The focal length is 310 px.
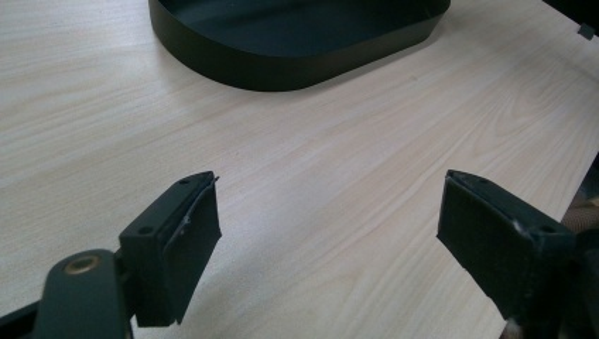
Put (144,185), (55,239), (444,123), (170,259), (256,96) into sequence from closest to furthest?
(170,259) < (55,239) < (144,185) < (256,96) < (444,123)

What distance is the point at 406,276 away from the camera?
159 millimetres

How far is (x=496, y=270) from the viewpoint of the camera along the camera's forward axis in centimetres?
7.5

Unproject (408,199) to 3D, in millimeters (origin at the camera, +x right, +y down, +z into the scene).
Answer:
(68, 19, 187)

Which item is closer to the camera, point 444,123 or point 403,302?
point 403,302

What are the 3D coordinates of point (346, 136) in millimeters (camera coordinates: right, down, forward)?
(32, -22, 203)

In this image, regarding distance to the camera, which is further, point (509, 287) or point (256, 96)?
point (256, 96)

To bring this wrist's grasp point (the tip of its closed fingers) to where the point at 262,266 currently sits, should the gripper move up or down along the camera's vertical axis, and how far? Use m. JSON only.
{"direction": "down", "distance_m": 0.039}

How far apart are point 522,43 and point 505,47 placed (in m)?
0.041

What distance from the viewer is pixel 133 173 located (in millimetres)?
152

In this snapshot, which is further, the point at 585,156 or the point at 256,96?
the point at 585,156

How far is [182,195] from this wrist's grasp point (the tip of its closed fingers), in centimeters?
5.2

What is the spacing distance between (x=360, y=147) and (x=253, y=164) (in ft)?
0.239

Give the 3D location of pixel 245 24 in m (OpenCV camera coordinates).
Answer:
(-0.041, -0.112, 0.237)

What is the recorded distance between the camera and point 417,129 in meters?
0.225

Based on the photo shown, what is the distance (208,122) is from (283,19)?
13.0 cm

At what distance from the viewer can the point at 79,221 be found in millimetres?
134

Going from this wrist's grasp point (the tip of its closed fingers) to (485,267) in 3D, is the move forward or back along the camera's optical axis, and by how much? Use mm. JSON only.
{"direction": "back", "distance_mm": 34}

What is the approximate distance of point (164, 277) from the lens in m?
0.065

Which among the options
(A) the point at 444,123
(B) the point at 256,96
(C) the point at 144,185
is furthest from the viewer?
(A) the point at 444,123

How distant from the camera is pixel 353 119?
0.213 metres

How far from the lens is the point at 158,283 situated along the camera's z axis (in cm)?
6.5

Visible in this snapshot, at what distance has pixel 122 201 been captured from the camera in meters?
0.143

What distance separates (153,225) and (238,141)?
0.377 feet

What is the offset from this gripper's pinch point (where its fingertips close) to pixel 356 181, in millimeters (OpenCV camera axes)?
(25, 1, 72)

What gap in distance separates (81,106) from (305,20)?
18.5 cm

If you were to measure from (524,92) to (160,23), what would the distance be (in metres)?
0.329
